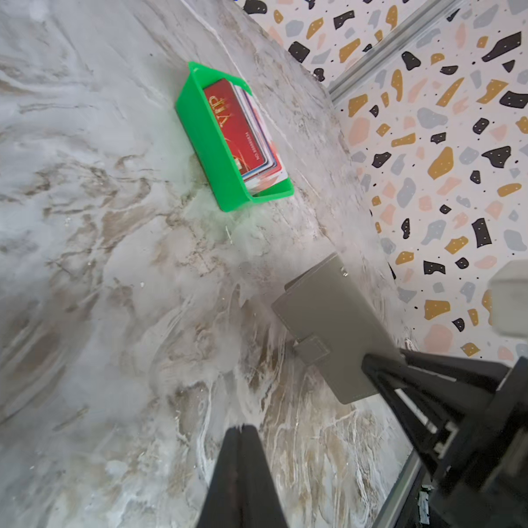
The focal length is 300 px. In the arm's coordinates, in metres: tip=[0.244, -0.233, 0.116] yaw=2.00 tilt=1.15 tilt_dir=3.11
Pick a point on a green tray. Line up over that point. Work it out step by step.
Green tray: pixel (207, 151)
Going straight down, the gripper lands at: (98, 449)
Gap right in the image ≈ 0.042 m
Gap up in the image ≈ 0.231 m
Image right, in the arm's axes = (cos(yaw), sin(yaw)) = (cos(2.00), sin(2.00)) = (-0.416, 0.909)
Image up, in the arm's axes = (-sin(yaw), cos(yaw)) = (-0.909, -0.416)
Move = gap right × image right + gap up × image up = 0.042 × (-0.416, 0.909) + 0.231 × (-0.909, -0.416) = (-0.227, -0.058) m
Goal = tip + move = (0.244, -0.233) + (-0.227, -0.058) = (0.017, -0.291) m
Distance to move = √((-0.227)² + (-0.058)²) = 0.234 m
Lined up before moving (within 0.02 m)? 0.234 ≥ 0.02, so no
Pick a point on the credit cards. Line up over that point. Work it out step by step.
Credit cards: pixel (243, 132)
Going straight down, the gripper lands at: (98, 449)
Gap right in the image ≈ 0.066 m
Gap up in the image ≈ 0.254 m
Image right, in the arm's axes = (cos(yaw), sin(yaw)) = (cos(2.00), sin(2.00)) = (-0.416, 0.909)
Image up, in the arm's axes = (-sin(yaw), cos(yaw)) = (-0.909, -0.416)
Move = gap right × image right + gap up × image up = 0.066 × (-0.416, 0.909) + 0.254 × (-0.909, -0.416) = (-0.258, -0.046) m
Goal = tip + move = (0.244, -0.233) + (-0.258, -0.046) = (-0.014, -0.279) m
Distance to move = √((-0.258)² + (-0.046)²) = 0.262 m
Lined up before moving (within 0.02 m)? 0.262 ≥ 0.02, so no
